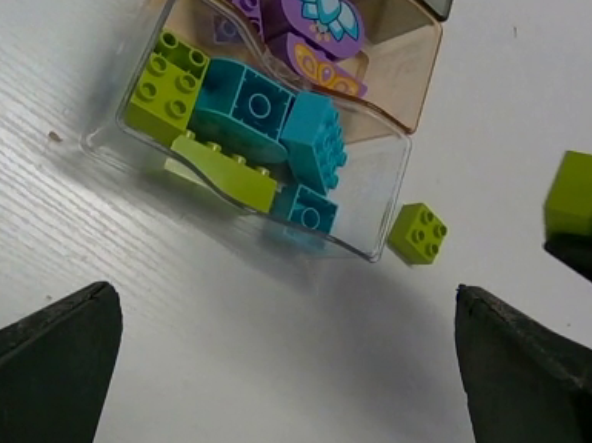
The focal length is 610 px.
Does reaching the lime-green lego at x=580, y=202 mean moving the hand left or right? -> right
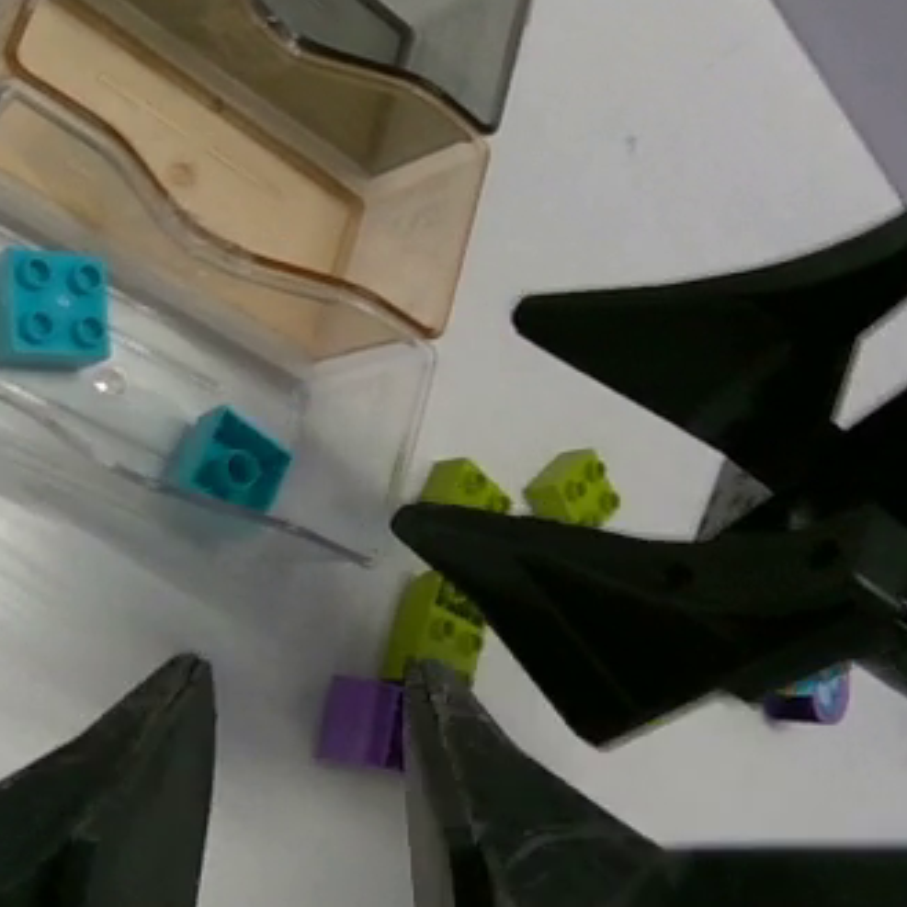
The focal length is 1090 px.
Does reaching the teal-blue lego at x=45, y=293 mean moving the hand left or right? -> left
